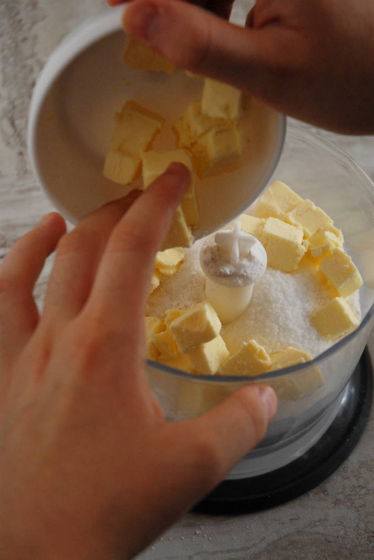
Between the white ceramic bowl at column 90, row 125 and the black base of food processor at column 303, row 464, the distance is 231 mm.
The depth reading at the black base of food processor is 473 mm.
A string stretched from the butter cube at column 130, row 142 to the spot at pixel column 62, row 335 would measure 109 mm.
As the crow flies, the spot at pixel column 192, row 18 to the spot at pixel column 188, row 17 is 2 mm.
